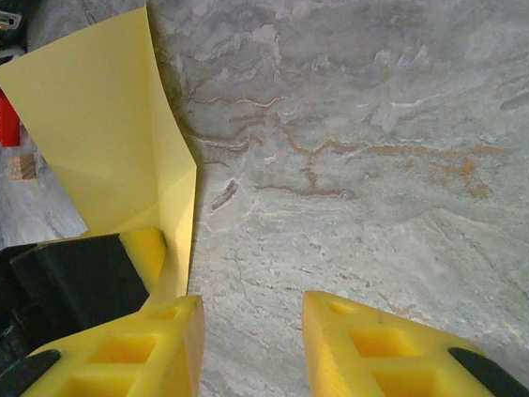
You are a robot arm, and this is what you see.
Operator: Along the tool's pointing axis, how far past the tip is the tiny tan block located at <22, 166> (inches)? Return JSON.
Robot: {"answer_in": 12.1}
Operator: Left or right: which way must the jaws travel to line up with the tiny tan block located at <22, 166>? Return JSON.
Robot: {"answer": "left"}
